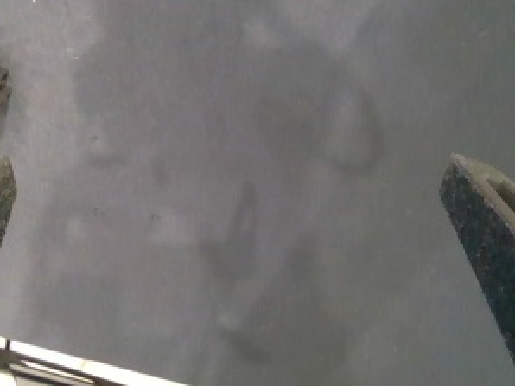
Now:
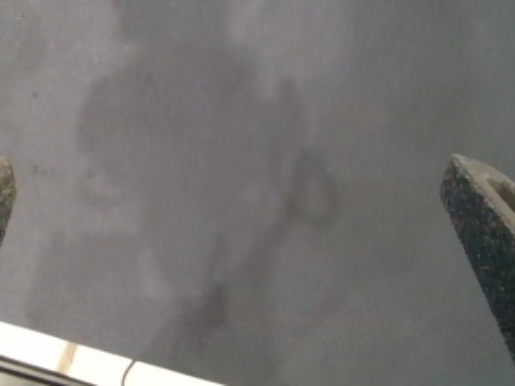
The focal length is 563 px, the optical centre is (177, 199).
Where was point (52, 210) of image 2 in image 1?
[113, 250]
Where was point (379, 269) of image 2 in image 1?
[452, 305]
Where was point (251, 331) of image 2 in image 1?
[314, 362]
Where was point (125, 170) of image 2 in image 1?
[190, 211]
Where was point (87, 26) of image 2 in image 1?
[153, 66]
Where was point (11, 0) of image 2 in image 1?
[69, 40]
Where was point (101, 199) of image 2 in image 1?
[164, 240]
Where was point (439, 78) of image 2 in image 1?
out of view
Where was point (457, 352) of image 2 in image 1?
out of view
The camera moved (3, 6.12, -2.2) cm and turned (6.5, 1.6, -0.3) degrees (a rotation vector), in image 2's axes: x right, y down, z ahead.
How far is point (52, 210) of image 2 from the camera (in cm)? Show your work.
In image 1: (113, 250)
Lens distortion: small
Corrected for the turn = (113, 250) rotated by (-6.5, -1.6, 0.3) degrees = (95, 315)
Disparity in y = 315 - 210 = 105 px
Pixels from centre = 315 - 199 = 116 px
Depth = (focal length · move down - pixels from centre · move ahead) / disparity = (563 · 6.12 - 116 · (-2.2)) / 105 = (3445.56 - (-255.2)) / 105 = 3700.76 / 105 = 35.2 cm
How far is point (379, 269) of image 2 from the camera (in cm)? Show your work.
In image 1: (452, 305)
Lens distortion: small
Corrected for the turn = (452, 305) rotated by (-6.5, -1.6, 0.3) degrees = (440, 372)
Disparity in y = 372 - 269 = 103 px
Pixels from centre = 372 - 199 = 173 px
Depth = (focal length · move down - pixels from centre · move ahead) / disparity = (563 · 6.12 - 173 · (-2.2)) / 103 = (3445.56 - (-380.6)) / 103 = 3826.16 / 103 = 37.1 cm
